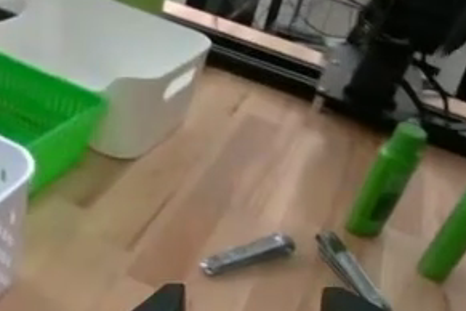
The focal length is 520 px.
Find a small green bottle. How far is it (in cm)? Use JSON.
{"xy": [399, 157], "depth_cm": 39.7}
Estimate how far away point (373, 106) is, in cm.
60.7
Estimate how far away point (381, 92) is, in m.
0.601
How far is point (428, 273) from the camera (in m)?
0.414
